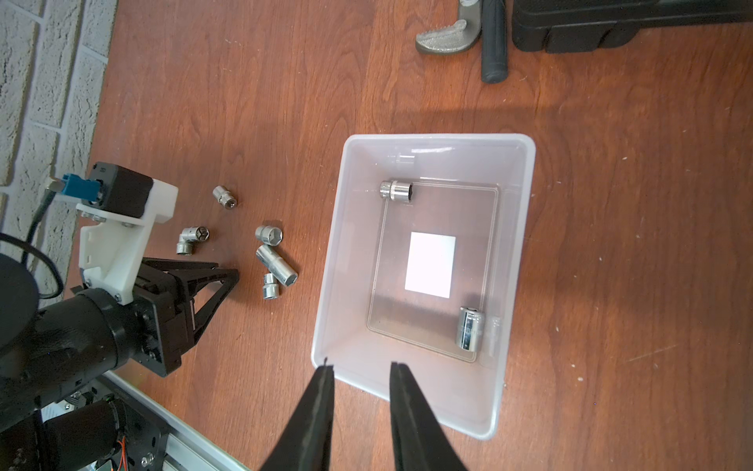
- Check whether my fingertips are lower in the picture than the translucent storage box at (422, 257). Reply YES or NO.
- YES
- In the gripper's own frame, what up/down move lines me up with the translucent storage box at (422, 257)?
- down 2.7 cm
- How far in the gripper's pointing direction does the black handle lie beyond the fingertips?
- ~18.3 cm
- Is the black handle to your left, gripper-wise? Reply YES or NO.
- NO
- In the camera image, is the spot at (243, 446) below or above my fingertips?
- below
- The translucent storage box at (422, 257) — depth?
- ~21.7 cm
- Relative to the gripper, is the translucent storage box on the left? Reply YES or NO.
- NO
